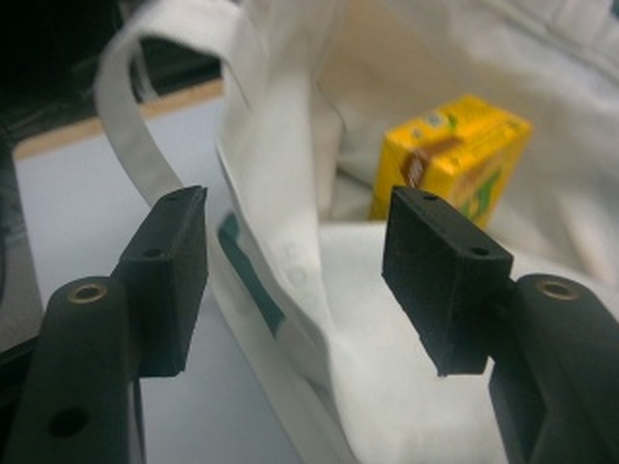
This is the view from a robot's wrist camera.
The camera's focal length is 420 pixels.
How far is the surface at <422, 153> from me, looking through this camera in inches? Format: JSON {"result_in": 7.7}
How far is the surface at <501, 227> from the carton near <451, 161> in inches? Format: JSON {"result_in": 4.5}
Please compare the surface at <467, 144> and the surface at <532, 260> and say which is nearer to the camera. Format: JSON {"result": "surface at <467, 144>"}
